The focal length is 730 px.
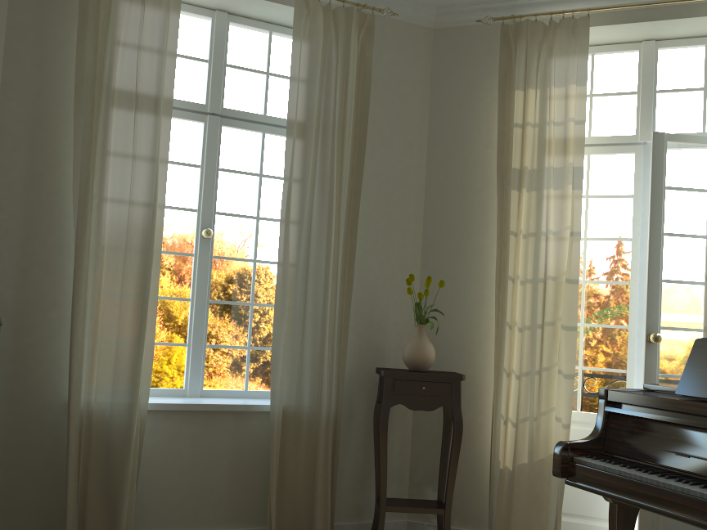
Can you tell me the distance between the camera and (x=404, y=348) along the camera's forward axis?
4.57 meters

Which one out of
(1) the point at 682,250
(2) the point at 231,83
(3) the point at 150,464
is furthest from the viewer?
(2) the point at 231,83

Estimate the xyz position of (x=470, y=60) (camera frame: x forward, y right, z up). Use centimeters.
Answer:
(502, 80, 140)

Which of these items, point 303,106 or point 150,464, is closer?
point 150,464

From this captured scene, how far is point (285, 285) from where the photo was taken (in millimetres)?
4401

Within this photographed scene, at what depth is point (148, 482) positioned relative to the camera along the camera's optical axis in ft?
13.7

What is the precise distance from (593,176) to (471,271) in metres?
1.06

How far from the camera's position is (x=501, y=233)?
466 centimetres

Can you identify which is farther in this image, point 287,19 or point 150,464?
point 287,19

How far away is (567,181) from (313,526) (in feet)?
8.70

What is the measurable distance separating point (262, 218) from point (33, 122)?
4.98ft

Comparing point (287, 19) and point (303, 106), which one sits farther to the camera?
point (287, 19)

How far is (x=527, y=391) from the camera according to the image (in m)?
4.50

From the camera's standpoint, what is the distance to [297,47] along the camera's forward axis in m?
4.52

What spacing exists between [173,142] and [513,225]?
7.33ft

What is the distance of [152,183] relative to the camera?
13.2ft

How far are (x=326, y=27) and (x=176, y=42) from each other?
97 centimetres

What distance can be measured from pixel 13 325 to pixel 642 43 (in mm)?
4311

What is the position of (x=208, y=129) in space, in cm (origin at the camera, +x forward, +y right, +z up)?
(472, -94, 88)

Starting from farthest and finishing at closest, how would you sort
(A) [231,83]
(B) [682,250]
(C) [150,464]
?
1. (A) [231,83]
2. (B) [682,250]
3. (C) [150,464]

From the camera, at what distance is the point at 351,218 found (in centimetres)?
462

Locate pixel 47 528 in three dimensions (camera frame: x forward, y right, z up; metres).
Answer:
(3.93, -1.69, -1.45)

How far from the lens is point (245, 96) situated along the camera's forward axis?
16.0ft
